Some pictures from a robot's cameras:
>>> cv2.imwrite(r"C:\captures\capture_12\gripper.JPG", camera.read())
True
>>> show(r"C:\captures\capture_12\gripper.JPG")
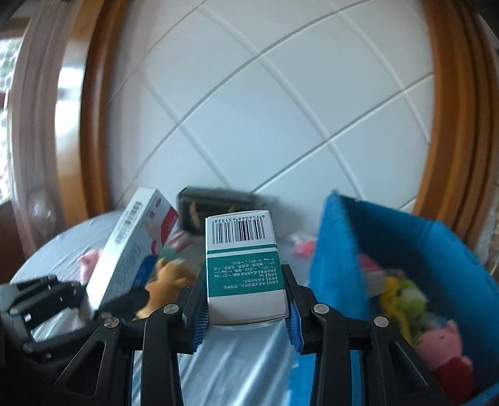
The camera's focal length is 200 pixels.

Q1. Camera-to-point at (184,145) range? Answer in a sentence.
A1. From where the picture was taken, the point at (184,145) is about 31.6 inches away.

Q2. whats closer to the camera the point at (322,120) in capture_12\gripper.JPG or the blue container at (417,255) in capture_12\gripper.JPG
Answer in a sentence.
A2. Comparing the point at (322,120) in capture_12\gripper.JPG and the blue container at (417,255) in capture_12\gripper.JPG, the smaller distance from the camera belongs to the blue container at (417,255) in capture_12\gripper.JPG.

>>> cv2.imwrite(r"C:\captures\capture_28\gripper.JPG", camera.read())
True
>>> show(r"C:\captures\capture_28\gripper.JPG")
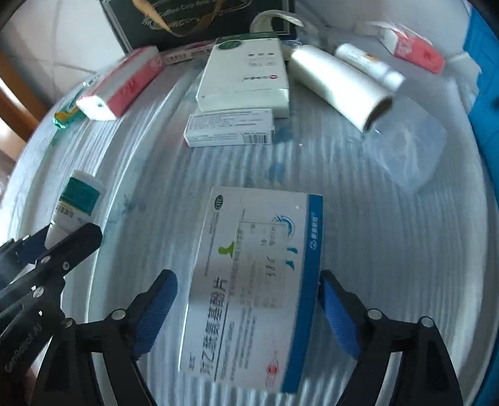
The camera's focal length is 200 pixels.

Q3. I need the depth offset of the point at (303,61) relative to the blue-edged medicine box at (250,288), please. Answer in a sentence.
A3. Seen from the camera, the point at (303,61) lies further off than the blue-edged medicine box at (250,288) by about 2.1 inches.

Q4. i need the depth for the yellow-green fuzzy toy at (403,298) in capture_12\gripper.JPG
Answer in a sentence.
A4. In camera coordinates, the yellow-green fuzzy toy at (403,298) in capture_12\gripper.JPG has a depth of 11.3 inches.

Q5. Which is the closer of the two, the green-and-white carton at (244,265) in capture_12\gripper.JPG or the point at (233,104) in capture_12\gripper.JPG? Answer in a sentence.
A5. Of the green-and-white carton at (244,265) in capture_12\gripper.JPG and the point at (233,104) in capture_12\gripper.JPG, nearest the camera position is the green-and-white carton at (244,265) in capture_12\gripper.JPG.

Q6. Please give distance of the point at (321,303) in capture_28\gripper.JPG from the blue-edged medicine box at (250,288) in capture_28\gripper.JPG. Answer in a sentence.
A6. The direct distance between the point at (321,303) in capture_28\gripper.JPG and the blue-edged medicine box at (250,288) in capture_28\gripper.JPG works out to 1.7 inches.

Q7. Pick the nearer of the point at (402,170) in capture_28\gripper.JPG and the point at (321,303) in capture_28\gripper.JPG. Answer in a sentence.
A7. The nearer to the camera, of the point at (402,170) in capture_28\gripper.JPG and the point at (321,303) in capture_28\gripper.JPG, is the point at (321,303) in capture_28\gripper.JPG.

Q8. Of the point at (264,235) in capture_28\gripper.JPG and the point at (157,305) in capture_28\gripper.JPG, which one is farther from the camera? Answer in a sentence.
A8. For the point at (157,305) in capture_28\gripper.JPG versus the point at (264,235) in capture_28\gripper.JPG, the deeper object is the point at (264,235) in capture_28\gripper.JPG.

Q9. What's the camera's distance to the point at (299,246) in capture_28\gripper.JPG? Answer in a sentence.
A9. The distance between the lens and the point at (299,246) in capture_28\gripper.JPG is 4.6 inches.

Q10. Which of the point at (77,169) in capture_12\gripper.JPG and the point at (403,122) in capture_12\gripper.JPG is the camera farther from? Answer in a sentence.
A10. Ranking the point at (77,169) in capture_12\gripper.JPG and the point at (403,122) in capture_12\gripper.JPG by depth, the farther comes out as the point at (77,169) in capture_12\gripper.JPG.

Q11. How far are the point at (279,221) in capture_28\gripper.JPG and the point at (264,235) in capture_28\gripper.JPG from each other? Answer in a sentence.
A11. The distance from the point at (279,221) in capture_28\gripper.JPG to the point at (264,235) in capture_28\gripper.JPG is 0.5 inches.

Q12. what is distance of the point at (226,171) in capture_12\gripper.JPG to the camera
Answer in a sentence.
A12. The estimated depth of the point at (226,171) in capture_12\gripper.JPG from the camera is 31.8 inches.

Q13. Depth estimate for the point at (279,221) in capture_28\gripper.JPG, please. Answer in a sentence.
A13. Seen from the camera, the point at (279,221) in capture_28\gripper.JPG lies at a depth of 4.9 inches.

